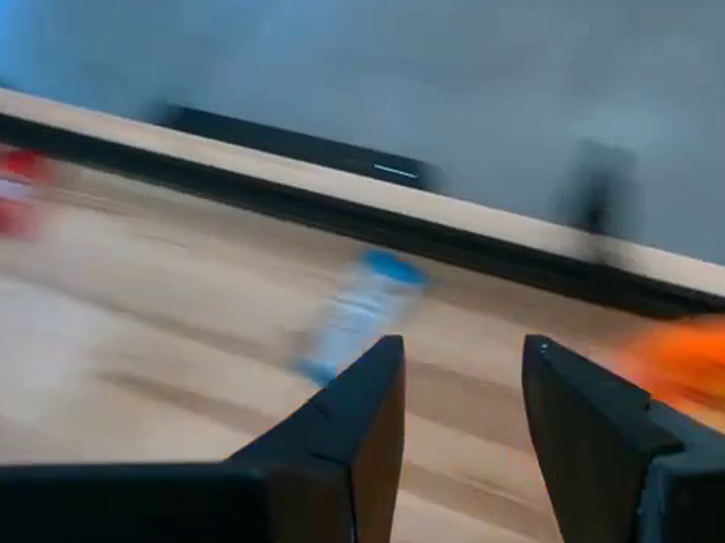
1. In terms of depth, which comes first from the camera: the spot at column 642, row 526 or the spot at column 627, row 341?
The spot at column 642, row 526
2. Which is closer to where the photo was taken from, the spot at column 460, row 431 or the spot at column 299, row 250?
The spot at column 460, row 431
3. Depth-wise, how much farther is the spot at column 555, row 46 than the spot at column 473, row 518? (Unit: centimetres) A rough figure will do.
~61 centimeters
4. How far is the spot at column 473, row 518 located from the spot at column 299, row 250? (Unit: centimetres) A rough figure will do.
~20 centimeters
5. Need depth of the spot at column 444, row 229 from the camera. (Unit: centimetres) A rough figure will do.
~32 centimeters
